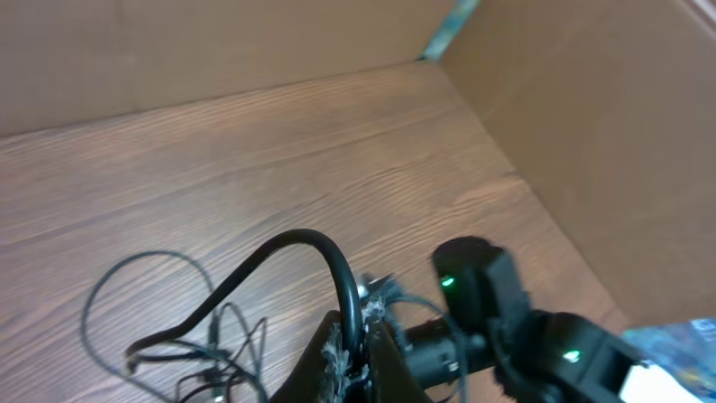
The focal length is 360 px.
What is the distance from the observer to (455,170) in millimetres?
833

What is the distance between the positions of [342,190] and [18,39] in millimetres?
484

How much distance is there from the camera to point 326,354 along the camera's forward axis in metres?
0.07

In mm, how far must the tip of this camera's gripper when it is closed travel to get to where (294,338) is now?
483

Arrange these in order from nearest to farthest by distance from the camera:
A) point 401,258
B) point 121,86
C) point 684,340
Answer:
1. point 121,86
2. point 401,258
3. point 684,340

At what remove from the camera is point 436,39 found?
937mm

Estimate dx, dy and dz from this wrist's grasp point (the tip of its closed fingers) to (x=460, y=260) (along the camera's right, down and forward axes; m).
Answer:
(0.090, 0.017, 0.225)

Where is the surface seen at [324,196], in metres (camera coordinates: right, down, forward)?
(-0.063, -0.011, 0.669)

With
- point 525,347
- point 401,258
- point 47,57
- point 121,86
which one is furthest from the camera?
point 401,258

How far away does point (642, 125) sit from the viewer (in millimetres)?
683

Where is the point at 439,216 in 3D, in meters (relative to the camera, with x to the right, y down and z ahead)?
(0.165, 0.030, 0.750)

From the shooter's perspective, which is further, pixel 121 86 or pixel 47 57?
pixel 121 86

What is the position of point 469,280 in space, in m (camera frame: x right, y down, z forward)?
(0.096, 0.068, 0.316)

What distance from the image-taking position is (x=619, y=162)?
28.92 inches

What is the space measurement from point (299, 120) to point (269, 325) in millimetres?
396

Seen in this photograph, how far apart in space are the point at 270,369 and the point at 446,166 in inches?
21.84

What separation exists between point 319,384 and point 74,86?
2.060ft

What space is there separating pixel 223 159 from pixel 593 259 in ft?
2.75

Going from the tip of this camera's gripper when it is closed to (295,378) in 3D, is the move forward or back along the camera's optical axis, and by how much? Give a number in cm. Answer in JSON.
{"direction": "back", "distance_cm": 3.4}

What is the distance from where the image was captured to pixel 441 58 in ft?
3.23

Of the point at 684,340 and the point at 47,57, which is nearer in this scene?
the point at 47,57

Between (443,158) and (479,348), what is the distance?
0.56m

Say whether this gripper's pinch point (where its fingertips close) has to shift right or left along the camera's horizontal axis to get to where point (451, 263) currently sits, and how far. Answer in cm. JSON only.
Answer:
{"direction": "right", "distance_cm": 8.3}

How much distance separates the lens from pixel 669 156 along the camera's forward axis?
66.7 cm

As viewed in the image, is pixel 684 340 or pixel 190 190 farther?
pixel 684 340

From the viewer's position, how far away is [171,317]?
491 mm

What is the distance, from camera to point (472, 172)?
85.0 centimetres
